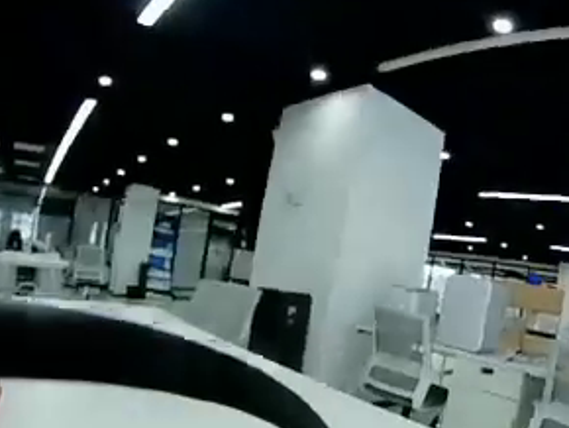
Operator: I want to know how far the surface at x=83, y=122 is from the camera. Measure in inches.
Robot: It's about 189.7 in away.
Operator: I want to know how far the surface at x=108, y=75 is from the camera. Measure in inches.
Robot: It's about 147.8 in away.
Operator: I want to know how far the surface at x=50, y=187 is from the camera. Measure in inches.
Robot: It's about 232.5 in away.
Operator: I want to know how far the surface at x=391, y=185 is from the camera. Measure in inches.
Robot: It's about 120.9 in away.
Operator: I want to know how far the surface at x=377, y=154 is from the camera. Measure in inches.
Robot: It's about 119.0 in away.
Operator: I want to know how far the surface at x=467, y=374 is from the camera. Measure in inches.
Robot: It's about 73.1 in away.
